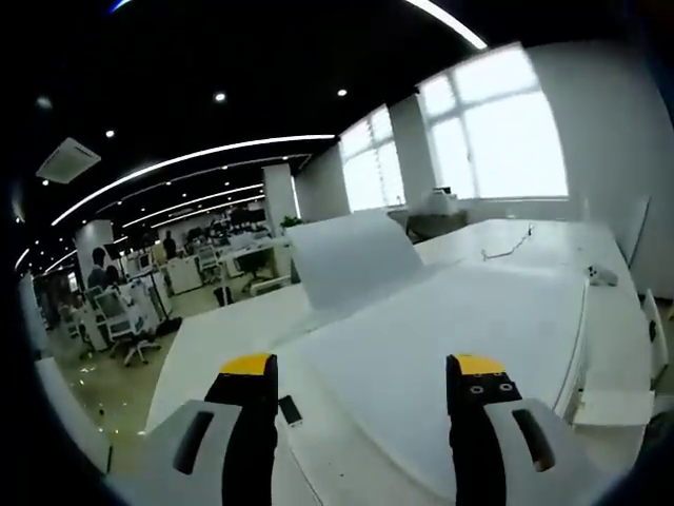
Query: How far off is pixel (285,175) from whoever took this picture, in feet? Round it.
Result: Roughly 17 feet
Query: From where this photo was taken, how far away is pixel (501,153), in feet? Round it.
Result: Roughly 6 feet
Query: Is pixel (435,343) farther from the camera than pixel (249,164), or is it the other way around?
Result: Pixel (249,164)
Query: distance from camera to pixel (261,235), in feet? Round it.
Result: Roughly 11 feet
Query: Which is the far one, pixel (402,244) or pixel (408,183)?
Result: Pixel (408,183)
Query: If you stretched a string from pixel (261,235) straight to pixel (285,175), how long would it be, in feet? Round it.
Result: Roughly 8 feet
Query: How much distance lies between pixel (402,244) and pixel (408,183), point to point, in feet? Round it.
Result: Roughly 10 feet
